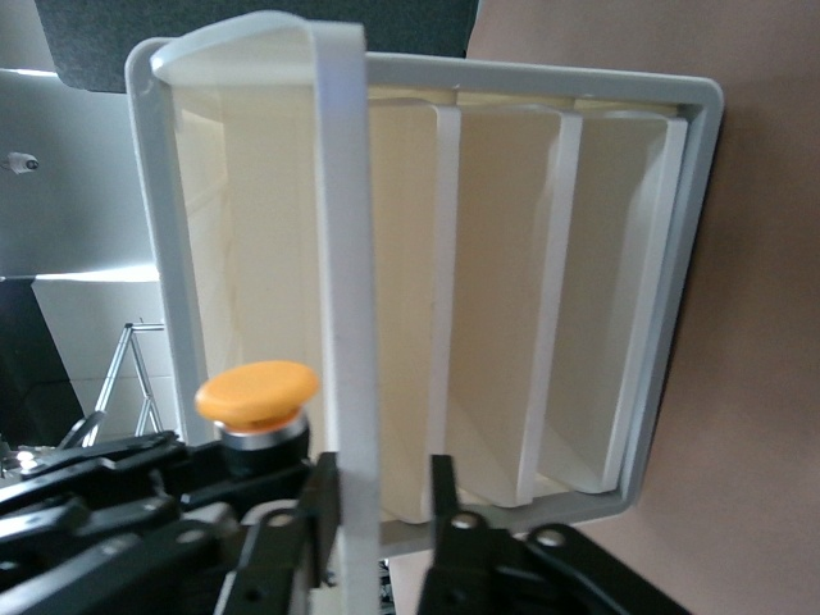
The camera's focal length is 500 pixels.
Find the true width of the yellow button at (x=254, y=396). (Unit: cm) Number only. 4.4
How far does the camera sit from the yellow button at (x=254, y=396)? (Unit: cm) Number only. 18.4
